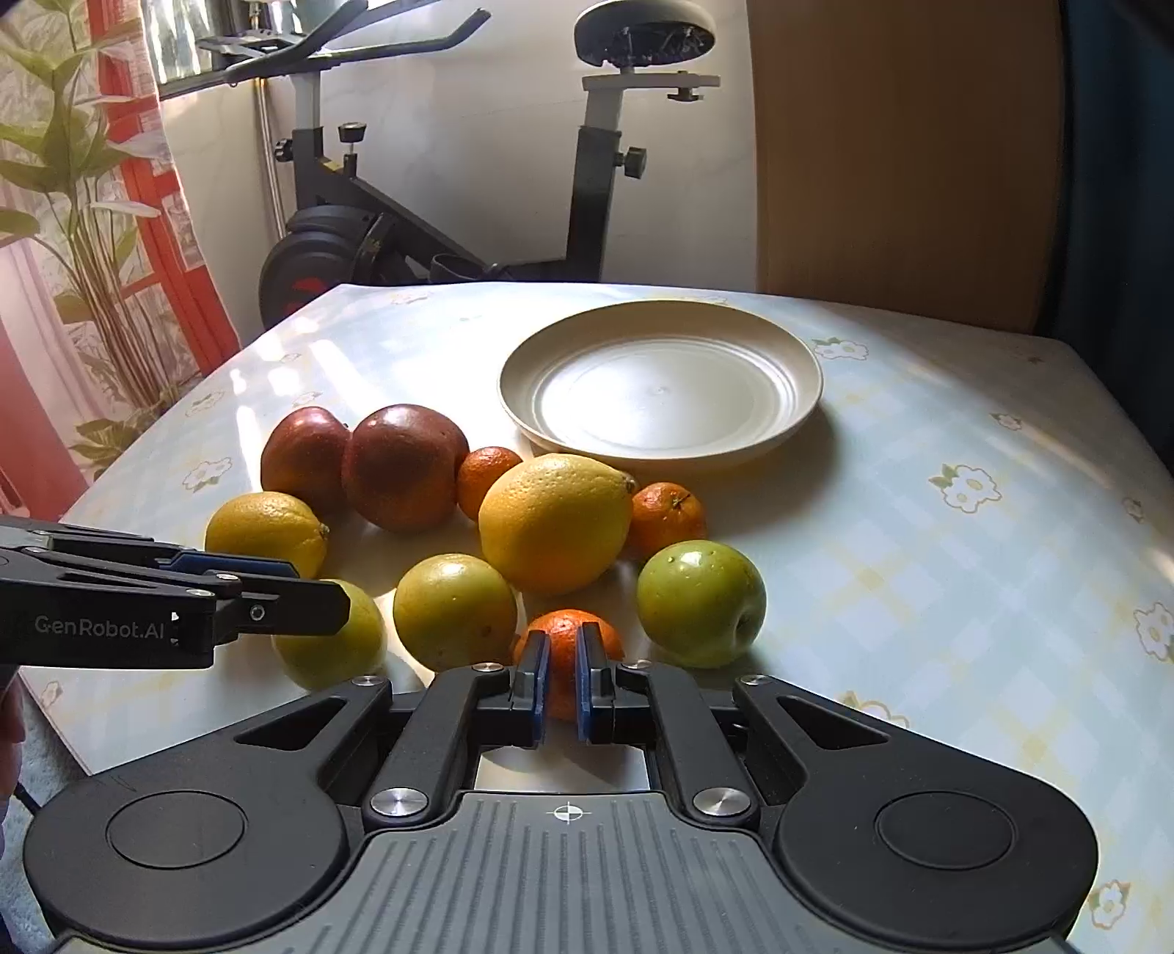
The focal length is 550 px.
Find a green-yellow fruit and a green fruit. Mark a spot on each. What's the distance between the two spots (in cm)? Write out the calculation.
Green-yellow fruit: at (552, 521), depth ≈ 20.4 cm
Green fruit: at (454, 610), depth ≈ 18.8 cm
Gap across the image ≈ 4.6 cm
Depth gap = 20.4 - 18.8 = 1.6 cm
Distance = sqrt(gap across the image^2 + depth gap^2) = sqrt(4.6^2 + 1.6^2) = 4.9 cm
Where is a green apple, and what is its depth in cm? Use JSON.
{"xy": [698, 594], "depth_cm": 17.5}
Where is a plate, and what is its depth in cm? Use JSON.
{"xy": [654, 382], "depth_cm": 34.5}
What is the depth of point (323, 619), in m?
0.17
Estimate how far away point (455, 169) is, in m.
1.05
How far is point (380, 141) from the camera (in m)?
1.04
